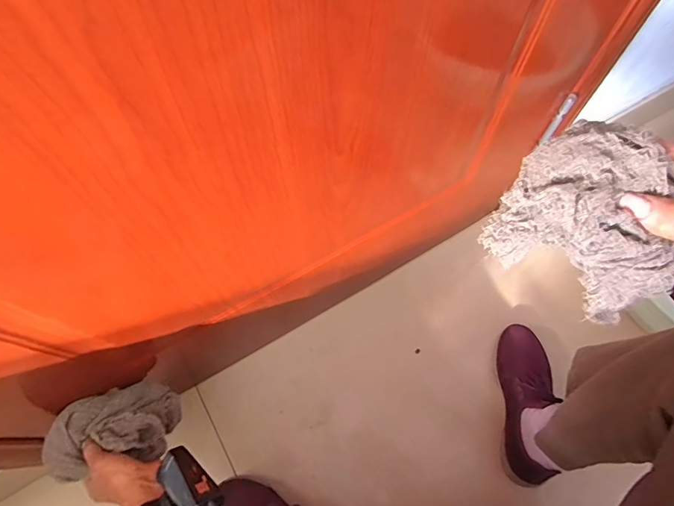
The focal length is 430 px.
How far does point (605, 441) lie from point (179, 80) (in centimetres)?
56.0

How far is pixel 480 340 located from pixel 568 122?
371 mm

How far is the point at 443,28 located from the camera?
1.059 feet

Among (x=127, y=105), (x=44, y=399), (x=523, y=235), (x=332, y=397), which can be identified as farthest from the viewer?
(x=332, y=397)

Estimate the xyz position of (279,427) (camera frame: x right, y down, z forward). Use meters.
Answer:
(-0.092, 0.286, 0.709)

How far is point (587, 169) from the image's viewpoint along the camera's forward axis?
23.8 centimetres

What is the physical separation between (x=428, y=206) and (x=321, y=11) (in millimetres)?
386

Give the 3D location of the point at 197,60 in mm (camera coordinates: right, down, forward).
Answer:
(-76, -105, 238)

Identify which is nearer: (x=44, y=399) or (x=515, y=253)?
(x=515, y=253)

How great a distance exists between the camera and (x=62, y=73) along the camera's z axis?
8.11 inches

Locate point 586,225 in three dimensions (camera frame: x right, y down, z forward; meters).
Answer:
(0.141, -0.016, 0.235)

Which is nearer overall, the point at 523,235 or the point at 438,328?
the point at 523,235

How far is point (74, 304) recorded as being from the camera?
367 mm

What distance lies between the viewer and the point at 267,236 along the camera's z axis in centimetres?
43.7

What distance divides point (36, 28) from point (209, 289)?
304mm

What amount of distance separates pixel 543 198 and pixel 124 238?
28.9 centimetres

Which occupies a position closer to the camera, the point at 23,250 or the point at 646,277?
the point at 646,277

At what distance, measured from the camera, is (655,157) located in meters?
0.230

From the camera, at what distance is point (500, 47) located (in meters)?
0.380

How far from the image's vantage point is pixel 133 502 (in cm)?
43.0

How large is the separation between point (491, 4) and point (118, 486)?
0.560 metres

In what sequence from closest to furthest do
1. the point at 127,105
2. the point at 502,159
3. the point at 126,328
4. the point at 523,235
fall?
1. the point at 127,105
2. the point at 523,235
3. the point at 126,328
4. the point at 502,159

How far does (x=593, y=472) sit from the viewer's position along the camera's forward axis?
0.630 meters
